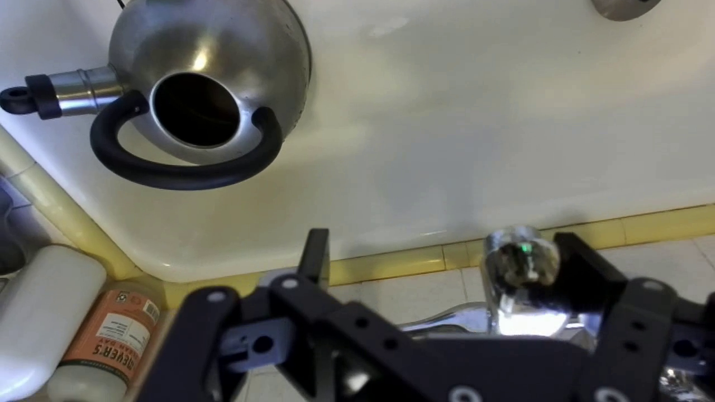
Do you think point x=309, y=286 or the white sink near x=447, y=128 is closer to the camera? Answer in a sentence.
When point x=309, y=286 and the white sink near x=447, y=128 are compared by distance to the camera, the closer is point x=309, y=286.
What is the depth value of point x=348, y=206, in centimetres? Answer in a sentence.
In camera coordinates, point x=348, y=206 has a depth of 47.4 cm.
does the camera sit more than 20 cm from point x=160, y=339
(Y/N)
Y
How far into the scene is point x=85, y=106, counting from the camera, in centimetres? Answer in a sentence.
The range from the camera to point x=85, y=106 is 34.7 cm.
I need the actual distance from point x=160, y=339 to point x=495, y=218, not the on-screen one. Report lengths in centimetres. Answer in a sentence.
The vector from point x=160, y=339 to point x=495, y=218 has a length of 39.4 cm.
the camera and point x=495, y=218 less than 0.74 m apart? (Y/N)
Y
